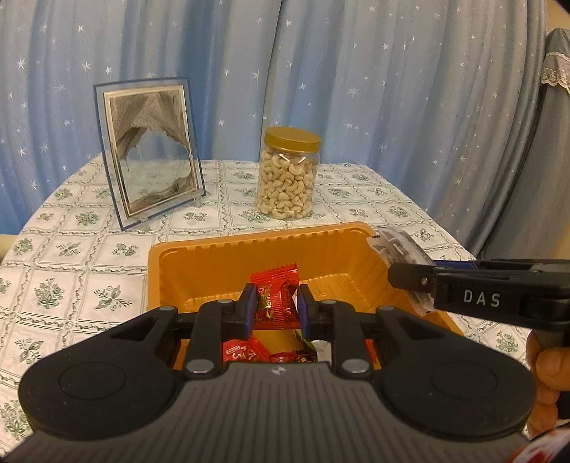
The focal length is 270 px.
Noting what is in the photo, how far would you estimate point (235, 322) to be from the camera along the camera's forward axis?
0.096 m

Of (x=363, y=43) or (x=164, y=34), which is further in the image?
(x=363, y=43)

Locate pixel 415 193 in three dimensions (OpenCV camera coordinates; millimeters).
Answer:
(516, -119, 904)

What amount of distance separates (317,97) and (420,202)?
1.803 feet

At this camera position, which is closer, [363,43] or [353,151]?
[363,43]

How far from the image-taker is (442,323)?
214mm

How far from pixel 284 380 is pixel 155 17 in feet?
2.343

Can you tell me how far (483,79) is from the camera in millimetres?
723

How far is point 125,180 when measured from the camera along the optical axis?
13.19 inches

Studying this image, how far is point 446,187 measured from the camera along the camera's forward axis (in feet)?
3.404

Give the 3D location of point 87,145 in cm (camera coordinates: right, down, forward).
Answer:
(-51.4, -21.4, 56.1)

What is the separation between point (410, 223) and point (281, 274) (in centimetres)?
41.7

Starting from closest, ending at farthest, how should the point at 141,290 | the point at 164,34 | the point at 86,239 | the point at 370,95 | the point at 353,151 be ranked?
1. the point at 141,290
2. the point at 86,239
3. the point at 164,34
4. the point at 370,95
5. the point at 353,151

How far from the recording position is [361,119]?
696 millimetres

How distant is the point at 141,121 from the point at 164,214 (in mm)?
157

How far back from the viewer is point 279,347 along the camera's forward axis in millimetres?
244

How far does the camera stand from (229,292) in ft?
0.978

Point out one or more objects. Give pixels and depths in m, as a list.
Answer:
- red candy packet (276, 297): 0.145 m
- orange tray (221, 270): 0.285 m
